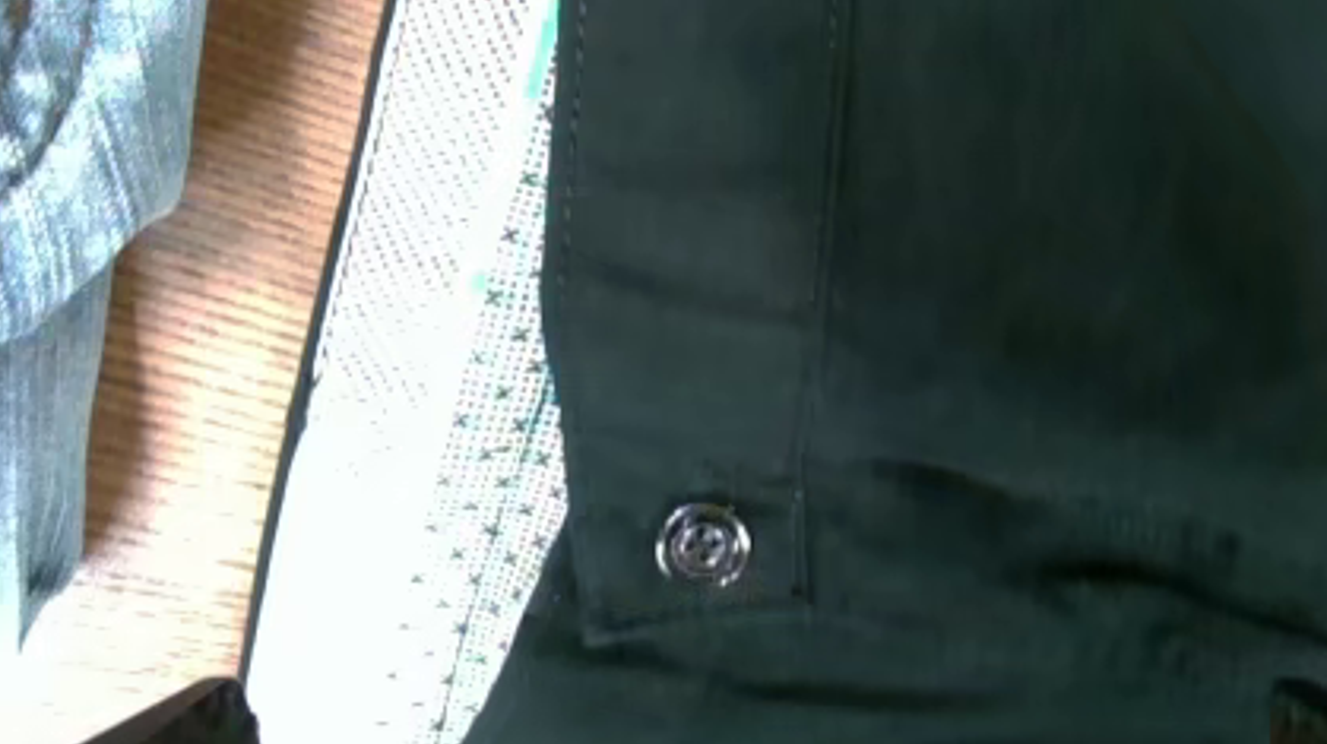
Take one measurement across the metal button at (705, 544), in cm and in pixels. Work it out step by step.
Real size ~ 1.5 cm
Opposite edges: (657, 544), (749, 544)
Size in the image = 749 - 657 = 92 px
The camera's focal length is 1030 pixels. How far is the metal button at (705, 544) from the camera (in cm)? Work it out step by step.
Depth = focal length * real size / size in the image = 1030 * 1.5 / 92 = 16.8 cm
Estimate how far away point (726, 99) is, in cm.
15.3
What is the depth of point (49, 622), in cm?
16.2
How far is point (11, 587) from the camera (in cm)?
13.8
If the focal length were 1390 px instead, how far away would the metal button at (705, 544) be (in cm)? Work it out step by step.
Depth = focal length * real size / size in the image = 1390 * 1.5 / 92 = 22.7 cm
